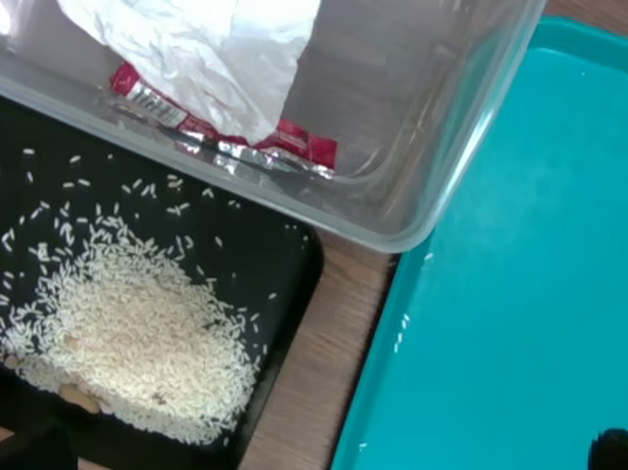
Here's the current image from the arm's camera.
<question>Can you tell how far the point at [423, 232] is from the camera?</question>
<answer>Approximately 23.2 centimeters.</answer>
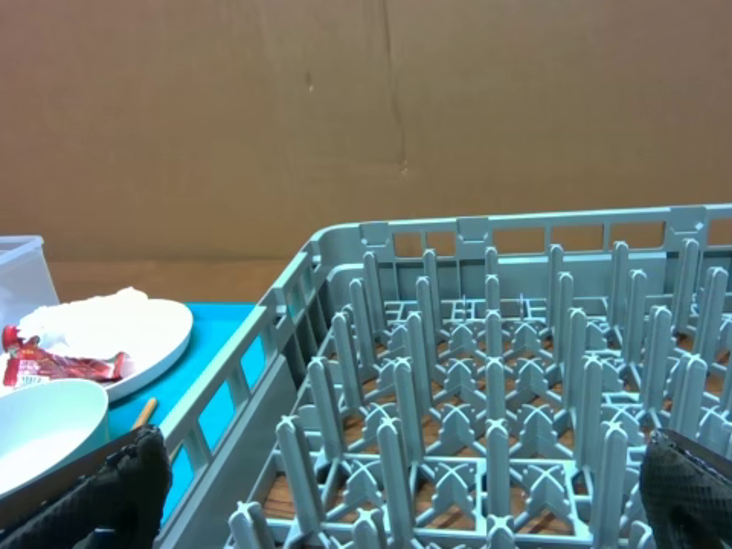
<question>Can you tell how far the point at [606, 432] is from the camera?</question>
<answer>Approximately 21.5 centimeters.</answer>
